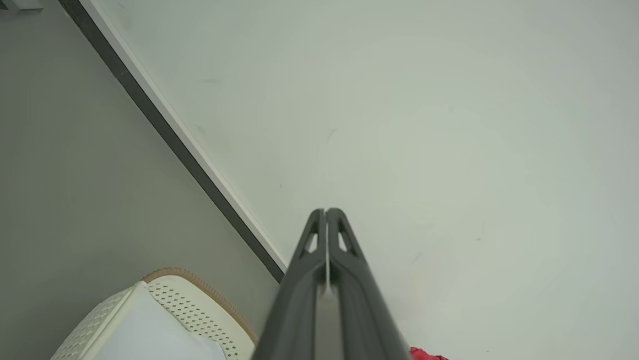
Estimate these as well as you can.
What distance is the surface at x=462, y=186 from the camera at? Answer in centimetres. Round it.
62
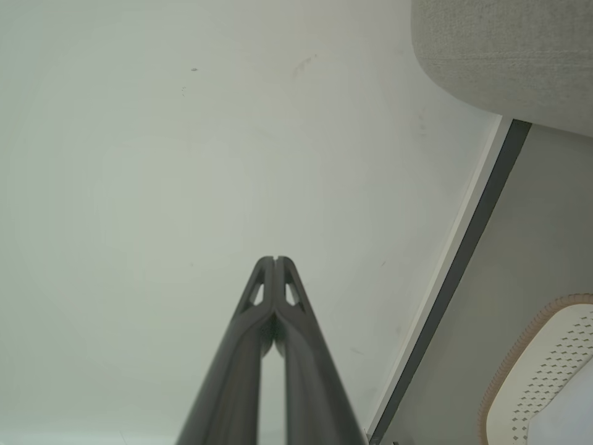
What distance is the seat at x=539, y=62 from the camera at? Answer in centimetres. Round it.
20
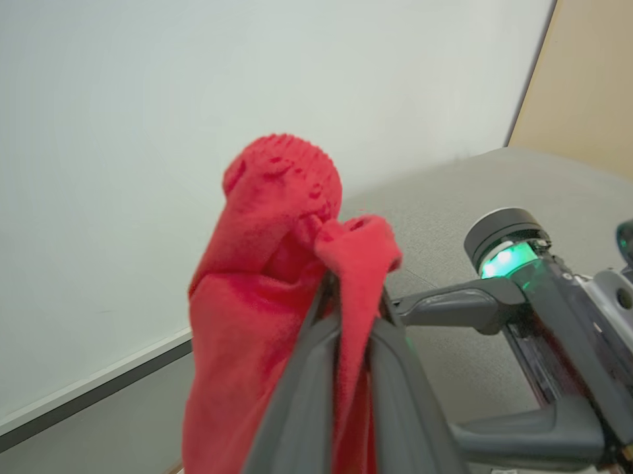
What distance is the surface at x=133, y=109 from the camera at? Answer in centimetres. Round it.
50
